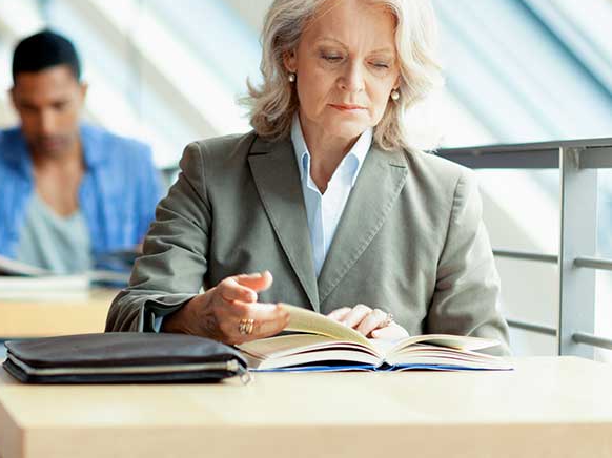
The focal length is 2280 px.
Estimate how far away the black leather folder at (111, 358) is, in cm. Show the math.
Opposite edges: (3, 361), (243, 358)
Real size ≈ 30.3 cm
Size in pixels = √((243 - 3)² + (361 - 358)²) = 240 px
Distance = focal length × real size / size in pixels = 2280 × 30.3 / 240 = 287.9 cm
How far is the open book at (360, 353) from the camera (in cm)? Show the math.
Opposite edges: (237, 346), (500, 344)
Real size ≈ 35.2 cm
Size in pixels = √((500 - 237)² + (346 - 344)²) = 263 px
Distance = focal length × real size / size in pixels = 2280 × 35.2 / 263 = 305.2 cm
